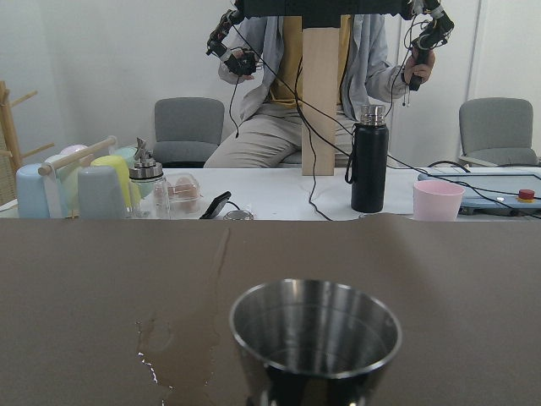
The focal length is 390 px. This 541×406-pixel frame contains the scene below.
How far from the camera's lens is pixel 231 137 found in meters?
1.43

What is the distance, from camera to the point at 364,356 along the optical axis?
217mm

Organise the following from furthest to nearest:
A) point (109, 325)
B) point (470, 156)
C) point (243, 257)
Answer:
1. point (470, 156)
2. point (243, 257)
3. point (109, 325)

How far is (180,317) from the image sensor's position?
0.35 m

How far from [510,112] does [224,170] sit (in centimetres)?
154.5

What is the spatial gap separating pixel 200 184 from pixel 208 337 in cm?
78.4

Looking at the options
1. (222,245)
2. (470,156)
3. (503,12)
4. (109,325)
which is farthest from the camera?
(503,12)

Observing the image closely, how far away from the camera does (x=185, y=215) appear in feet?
2.82

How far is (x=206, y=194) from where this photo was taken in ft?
3.28

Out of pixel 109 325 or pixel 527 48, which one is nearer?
pixel 109 325

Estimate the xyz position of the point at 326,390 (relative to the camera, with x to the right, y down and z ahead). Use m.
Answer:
(0.026, 0.085, 0.181)

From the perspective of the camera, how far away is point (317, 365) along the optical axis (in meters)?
0.23

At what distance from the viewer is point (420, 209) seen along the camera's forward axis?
0.62 metres

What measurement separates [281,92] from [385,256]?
1130mm

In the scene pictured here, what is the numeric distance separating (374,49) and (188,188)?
3.016 ft

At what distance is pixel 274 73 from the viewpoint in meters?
1.39

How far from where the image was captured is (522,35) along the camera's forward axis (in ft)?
7.13

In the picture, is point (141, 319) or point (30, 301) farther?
point (30, 301)

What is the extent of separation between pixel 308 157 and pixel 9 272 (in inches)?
32.49

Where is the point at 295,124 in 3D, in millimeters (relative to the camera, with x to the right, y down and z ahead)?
(92, -302, 1478)

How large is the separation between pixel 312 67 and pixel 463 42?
5.274ft

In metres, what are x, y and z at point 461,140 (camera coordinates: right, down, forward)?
(0.938, -0.316, 1.930)

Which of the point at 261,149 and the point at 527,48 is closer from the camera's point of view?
the point at 261,149
